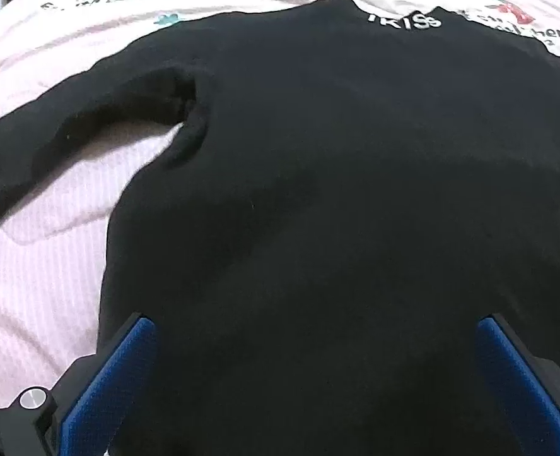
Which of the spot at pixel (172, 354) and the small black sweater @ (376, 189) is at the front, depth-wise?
The spot at pixel (172, 354).
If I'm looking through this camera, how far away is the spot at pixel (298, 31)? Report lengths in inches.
Approx. 13.0 inches.
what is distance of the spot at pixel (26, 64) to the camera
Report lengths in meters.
Approx. 0.342 meters.
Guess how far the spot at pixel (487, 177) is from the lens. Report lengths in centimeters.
Approx. 20.9 centimeters.
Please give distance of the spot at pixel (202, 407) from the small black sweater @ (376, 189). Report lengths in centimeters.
Approx. 13.8 centimeters.
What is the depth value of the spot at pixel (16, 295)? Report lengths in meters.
Approx. 0.179 meters.
